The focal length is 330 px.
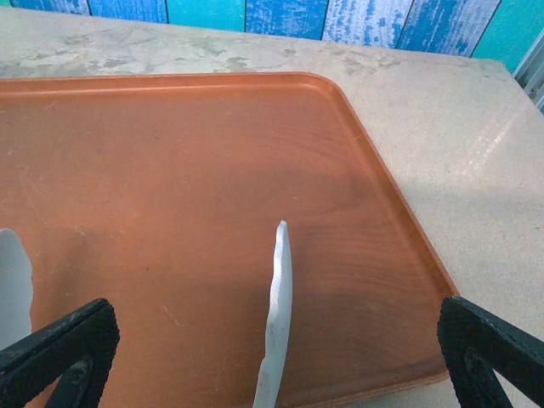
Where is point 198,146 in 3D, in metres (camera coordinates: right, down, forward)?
(-0.055, -0.042, 0.250)

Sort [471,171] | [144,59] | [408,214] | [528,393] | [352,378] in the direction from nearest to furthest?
1. [528,393]
2. [352,378]
3. [408,214]
4. [471,171]
5. [144,59]

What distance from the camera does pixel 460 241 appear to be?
217 mm

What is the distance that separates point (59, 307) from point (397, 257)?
0.612ft

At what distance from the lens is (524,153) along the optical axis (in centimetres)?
28.5

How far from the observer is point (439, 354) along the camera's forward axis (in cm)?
16.7

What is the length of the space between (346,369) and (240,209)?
4.31 inches

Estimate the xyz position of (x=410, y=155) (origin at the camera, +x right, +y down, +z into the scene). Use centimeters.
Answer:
(11.2, -3.8, 27.0)

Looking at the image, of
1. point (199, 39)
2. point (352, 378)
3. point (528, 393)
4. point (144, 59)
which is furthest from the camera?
point (199, 39)

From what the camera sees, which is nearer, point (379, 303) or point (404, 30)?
point (379, 303)

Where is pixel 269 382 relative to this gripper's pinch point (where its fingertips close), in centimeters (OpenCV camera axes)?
(-0.2, 3.3, 2.4)

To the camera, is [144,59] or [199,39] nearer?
[144,59]

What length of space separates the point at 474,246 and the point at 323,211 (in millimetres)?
101

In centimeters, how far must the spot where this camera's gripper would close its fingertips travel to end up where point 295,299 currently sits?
8.6

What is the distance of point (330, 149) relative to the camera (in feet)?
0.854

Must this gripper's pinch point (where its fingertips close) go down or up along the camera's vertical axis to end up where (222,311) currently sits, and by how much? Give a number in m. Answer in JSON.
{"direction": "down", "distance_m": 0.024}

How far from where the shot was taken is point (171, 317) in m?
0.167

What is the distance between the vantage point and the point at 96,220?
20.0 centimetres

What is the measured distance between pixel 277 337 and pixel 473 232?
168 millimetres

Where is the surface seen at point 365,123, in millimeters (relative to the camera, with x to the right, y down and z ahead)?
(82, -69, 294)

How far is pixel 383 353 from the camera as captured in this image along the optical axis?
0.165 metres

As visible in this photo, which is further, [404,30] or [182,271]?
[404,30]

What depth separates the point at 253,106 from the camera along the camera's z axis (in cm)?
28.9

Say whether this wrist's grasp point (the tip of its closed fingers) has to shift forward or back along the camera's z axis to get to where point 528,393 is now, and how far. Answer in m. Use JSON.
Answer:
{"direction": "back", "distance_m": 0.033}

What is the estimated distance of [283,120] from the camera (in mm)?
280

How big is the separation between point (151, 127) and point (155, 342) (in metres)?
0.167

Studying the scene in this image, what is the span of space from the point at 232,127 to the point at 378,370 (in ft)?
0.642
